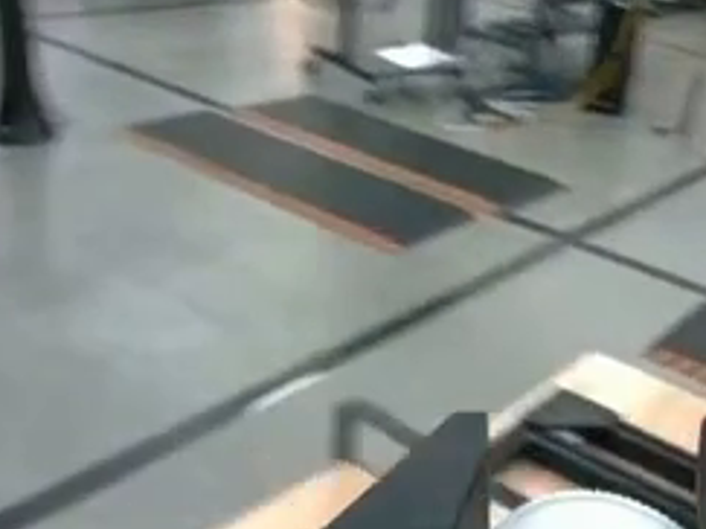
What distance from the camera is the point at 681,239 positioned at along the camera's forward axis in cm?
316.6

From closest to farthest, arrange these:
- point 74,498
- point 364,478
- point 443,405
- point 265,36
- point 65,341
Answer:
point 364,478, point 74,498, point 443,405, point 65,341, point 265,36

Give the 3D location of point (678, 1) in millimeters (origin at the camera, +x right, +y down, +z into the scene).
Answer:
(2112, -1711, 5894)

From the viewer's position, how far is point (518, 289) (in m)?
2.79

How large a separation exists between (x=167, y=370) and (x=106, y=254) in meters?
0.65

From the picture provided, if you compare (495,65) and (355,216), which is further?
(495,65)

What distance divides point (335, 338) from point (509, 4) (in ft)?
9.45

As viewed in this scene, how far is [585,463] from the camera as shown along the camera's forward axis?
0.66 meters

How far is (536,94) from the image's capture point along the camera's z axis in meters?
4.57

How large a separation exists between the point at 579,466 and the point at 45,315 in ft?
6.84

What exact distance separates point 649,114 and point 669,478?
407.7 centimetres

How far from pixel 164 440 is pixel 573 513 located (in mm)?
2054

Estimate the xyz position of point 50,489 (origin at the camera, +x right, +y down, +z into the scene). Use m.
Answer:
(-0.572, 0.438, 1.928)

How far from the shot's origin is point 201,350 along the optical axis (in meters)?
2.42

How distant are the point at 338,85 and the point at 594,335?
2.30 meters

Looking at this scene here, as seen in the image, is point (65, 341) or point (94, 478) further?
point (65, 341)

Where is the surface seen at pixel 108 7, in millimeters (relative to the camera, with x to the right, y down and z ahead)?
(-1296, -1402, 5473)

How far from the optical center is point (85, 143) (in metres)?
3.63

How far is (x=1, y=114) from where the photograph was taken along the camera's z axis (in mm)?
3605

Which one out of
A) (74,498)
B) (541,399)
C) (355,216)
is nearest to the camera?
(541,399)

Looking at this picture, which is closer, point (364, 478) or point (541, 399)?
point (364, 478)

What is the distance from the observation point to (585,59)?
4.62 metres

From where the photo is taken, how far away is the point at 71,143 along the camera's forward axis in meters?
3.62
